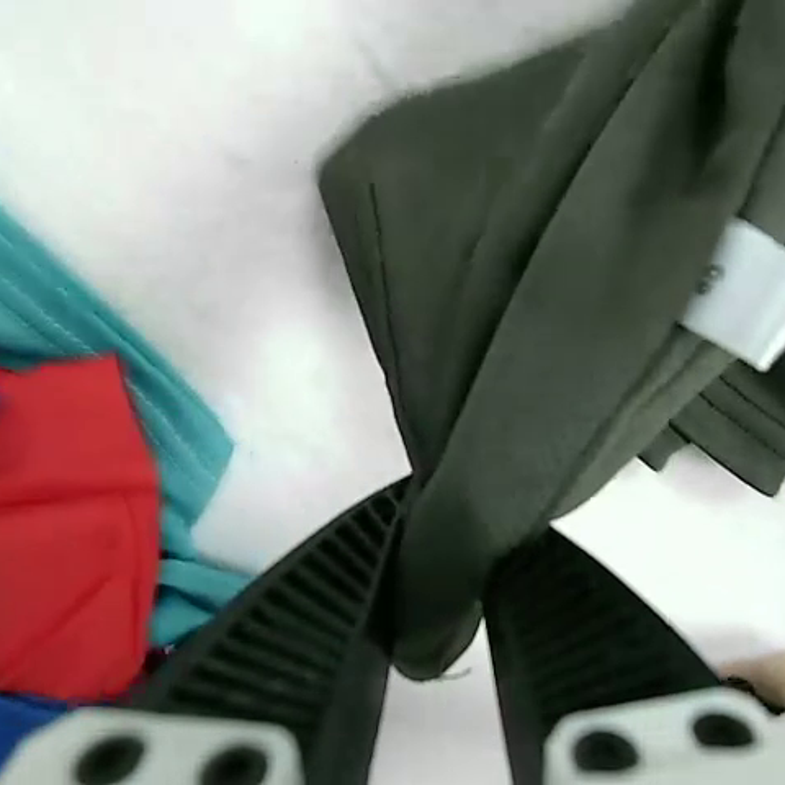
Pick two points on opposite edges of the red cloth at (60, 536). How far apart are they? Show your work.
True size ≈ 8.4 cm
Edges: (60, 363), (60, 697)
Apparent size = 697 - 363 = 334 px
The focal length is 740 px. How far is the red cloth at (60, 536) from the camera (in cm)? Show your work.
Distance = focal length * true size / apparent size = 740 * 8.4 / 334 = 18.6 cm
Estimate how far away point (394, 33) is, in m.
0.173
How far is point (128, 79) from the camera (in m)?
0.176
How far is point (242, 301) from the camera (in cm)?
19.8
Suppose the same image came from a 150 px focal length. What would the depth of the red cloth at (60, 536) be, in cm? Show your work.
Distance = focal length * true size / apparent size = 150 * 8.4 / 334 = 3.8 cm
